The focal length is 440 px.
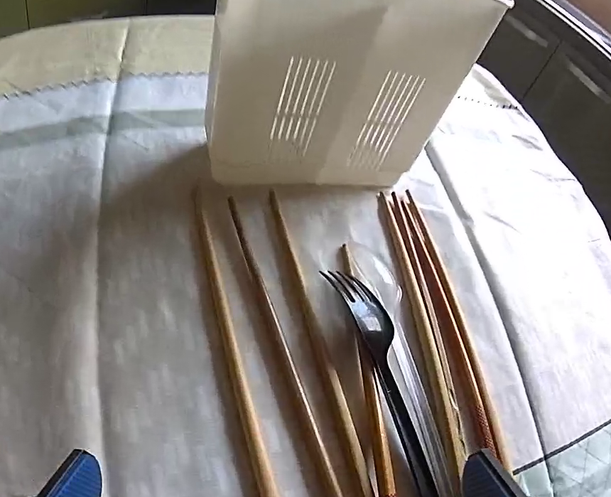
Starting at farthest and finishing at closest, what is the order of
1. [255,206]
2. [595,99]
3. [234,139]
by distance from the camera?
[595,99] > [255,206] > [234,139]

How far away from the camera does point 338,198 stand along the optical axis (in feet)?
0.949

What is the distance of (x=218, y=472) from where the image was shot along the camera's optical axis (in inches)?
6.73

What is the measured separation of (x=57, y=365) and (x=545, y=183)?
433 mm

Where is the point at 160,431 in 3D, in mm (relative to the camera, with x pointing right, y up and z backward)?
(-65, -80, -175)

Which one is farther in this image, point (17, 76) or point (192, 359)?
point (17, 76)

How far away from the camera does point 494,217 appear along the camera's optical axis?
1.071ft

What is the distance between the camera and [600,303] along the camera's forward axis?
0.313 metres

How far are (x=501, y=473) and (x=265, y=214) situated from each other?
205mm

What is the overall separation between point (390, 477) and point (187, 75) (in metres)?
0.329

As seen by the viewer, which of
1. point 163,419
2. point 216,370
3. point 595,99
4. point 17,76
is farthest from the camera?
point 595,99

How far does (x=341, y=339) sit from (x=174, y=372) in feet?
0.289

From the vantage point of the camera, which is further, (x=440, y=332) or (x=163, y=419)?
(x=440, y=332)

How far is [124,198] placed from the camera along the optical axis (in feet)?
0.813

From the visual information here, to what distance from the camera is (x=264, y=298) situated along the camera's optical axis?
0.743ft

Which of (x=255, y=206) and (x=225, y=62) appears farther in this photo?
(x=255, y=206)

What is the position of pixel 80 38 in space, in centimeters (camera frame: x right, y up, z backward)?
(-21.2, 21.9, -35.6)

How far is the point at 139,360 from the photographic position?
0.632 feet

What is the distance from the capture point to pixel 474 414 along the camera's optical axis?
219mm

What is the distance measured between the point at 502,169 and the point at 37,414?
0.402m

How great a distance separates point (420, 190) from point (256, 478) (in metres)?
0.230

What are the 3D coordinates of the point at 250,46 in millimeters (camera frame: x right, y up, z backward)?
(-24, 97, -192)

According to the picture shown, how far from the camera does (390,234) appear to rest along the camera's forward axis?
11.11 inches
